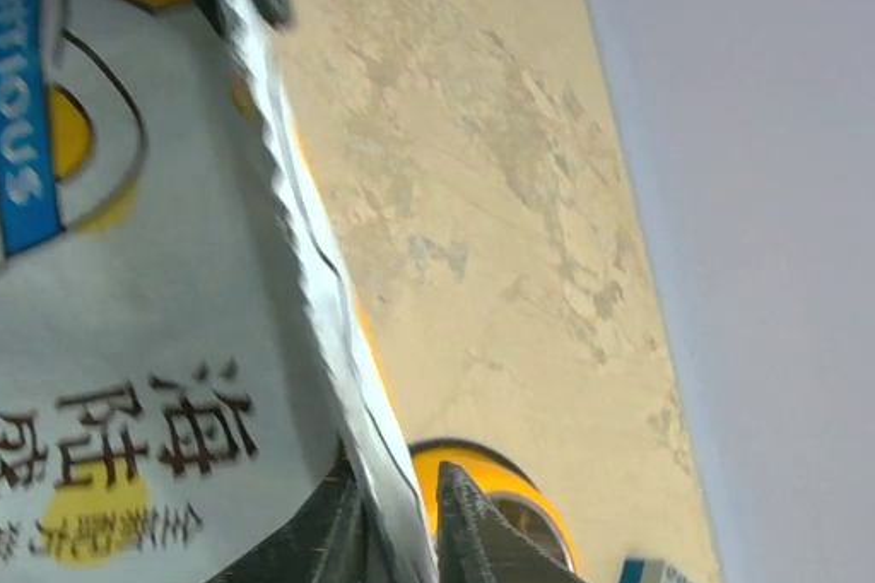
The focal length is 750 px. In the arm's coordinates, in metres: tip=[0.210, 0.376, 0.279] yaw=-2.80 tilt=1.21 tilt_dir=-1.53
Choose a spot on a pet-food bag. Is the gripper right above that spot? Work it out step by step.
Pet-food bag: pixel (81, 353)
Going straight down, the gripper lands at: (53, 575)
Error right in the picture ≈ -0.048 m (measured in the arm's xy plane; from this camera angle, the point appears right of the landing spot)
Error up in the picture ≈ 0.043 m
Picture right, in the arm's axes = (cos(yaw), sin(yaw)) = (cos(-2.80), sin(-2.80)) = (-0.942, -0.335)
Picture up, in the arm's axes = (-sin(yaw), cos(yaw)) = (0.335, -0.942)
Move = error right * picture right + error up * picture up = -0.048 * (-0.942, -0.335) + 0.043 * (0.335, -0.942) = (0.060, -0.024) m
Target = tip + move = (0.210, 0.376) + (0.060, -0.024) = (0.270, 0.352) m
Length of the move = sqrt(0.060^2 + (-0.024)^2) = 0.065 m
Lined up (within 0.02 m)? 0.065 >= 0.02, so no
